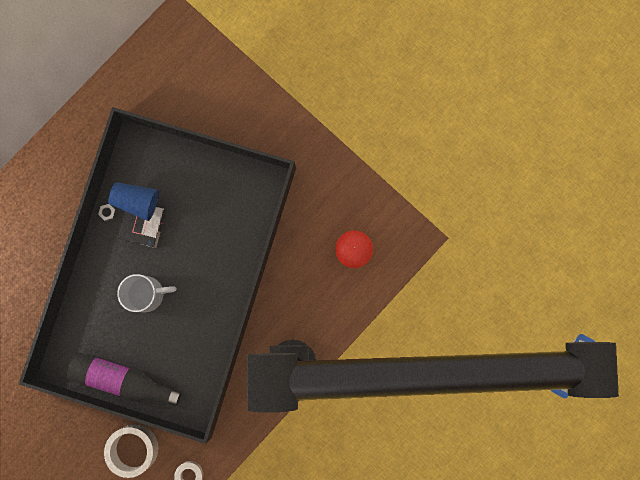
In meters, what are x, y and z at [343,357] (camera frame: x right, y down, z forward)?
(0.072, 0.358, 2.369)

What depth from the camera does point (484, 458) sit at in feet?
7.65

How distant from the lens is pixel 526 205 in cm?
240.4

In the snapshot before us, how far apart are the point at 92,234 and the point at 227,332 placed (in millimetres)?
361

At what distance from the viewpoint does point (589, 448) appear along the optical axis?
232.8cm

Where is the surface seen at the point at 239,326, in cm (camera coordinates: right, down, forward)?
(-16.3, 17.6, 157.6)

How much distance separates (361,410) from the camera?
235.2 centimetres

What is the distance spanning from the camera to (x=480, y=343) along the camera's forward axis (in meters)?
2.37

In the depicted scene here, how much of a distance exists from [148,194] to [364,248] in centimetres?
45.5

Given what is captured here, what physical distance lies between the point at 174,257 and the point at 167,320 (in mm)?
135

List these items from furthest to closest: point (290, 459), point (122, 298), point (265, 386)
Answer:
1. point (290, 459)
2. point (122, 298)
3. point (265, 386)

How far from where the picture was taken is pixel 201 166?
168.3cm

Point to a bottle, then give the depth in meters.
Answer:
[118,380], 1.582 meters

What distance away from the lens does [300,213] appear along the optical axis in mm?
1672

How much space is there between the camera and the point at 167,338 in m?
1.65

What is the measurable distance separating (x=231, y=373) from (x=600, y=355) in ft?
2.50

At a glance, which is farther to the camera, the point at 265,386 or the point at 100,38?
the point at 100,38

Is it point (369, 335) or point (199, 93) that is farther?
point (369, 335)
